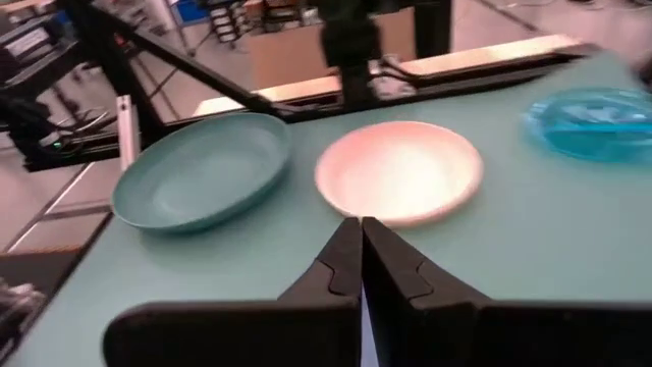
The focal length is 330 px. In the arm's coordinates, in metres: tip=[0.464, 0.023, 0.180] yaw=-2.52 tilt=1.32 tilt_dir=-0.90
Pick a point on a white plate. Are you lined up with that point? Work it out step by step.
White plate: at (399, 170)
Where the gripper would land if lowered straight down: below the picture
Error right in the picture ≈ 0.051 m
Error up in the picture ≈ 0.266 m
Picture right, in the arm's axes = (cos(yaw), sin(yaw)) = (cos(-2.52), sin(-2.52)) = (-0.813, -0.582)
Picture up, in the arm's axes = (-sin(yaw), cos(yaw)) = (0.582, -0.813)
Move = error right × picture right + error up × picture up = 0.051 × (-0.813, -0.582) + 0.266 × (0.582, -0.813) = (0.113, -0.246) m
Goal = tip + move = (0.464, 0.023) + (0.113, -0.246) = (0.577, -0.223) m
Distance to move = √(0.113² + (-0.246)²) = 0.271 m
Lined up (within 0.02 m)? 0.271 ≥ 0.02, so no
